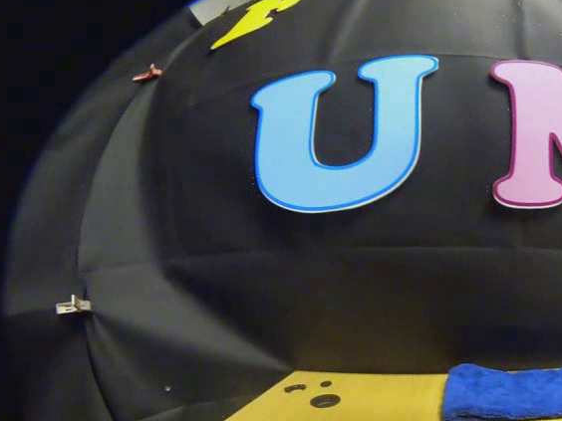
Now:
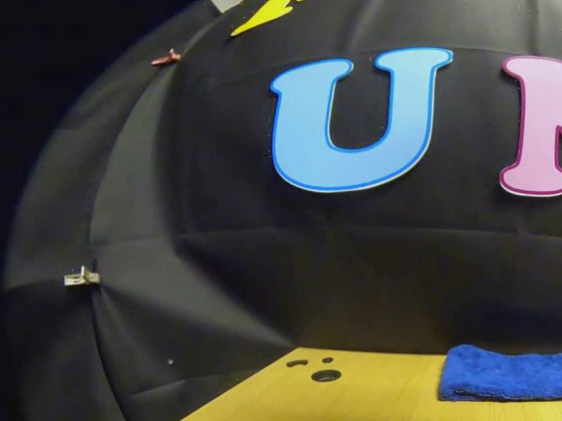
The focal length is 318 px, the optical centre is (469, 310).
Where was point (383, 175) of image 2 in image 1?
[371, 192]
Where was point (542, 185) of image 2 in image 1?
[537, 196]
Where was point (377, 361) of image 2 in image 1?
[376, 384]
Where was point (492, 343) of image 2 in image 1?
[494, 360]
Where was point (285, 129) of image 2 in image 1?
[268, 147]
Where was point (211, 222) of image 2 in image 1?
[199, 245]
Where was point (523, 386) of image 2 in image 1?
[528, 405]
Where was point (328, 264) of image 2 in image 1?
[320, 286]
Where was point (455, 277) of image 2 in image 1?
[452, 295]
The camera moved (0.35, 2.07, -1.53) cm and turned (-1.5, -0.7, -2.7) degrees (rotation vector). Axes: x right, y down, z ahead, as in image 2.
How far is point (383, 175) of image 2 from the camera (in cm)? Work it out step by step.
Same point in image 1: (371, 192)
Lens distortion: too large to triangulate
Depth ≈ 45.0 cm
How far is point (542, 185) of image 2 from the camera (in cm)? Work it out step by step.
Same point in image 1: (537, 196)
Lens distortion: too large to triangulate
Depth ≈ 46.0 cm
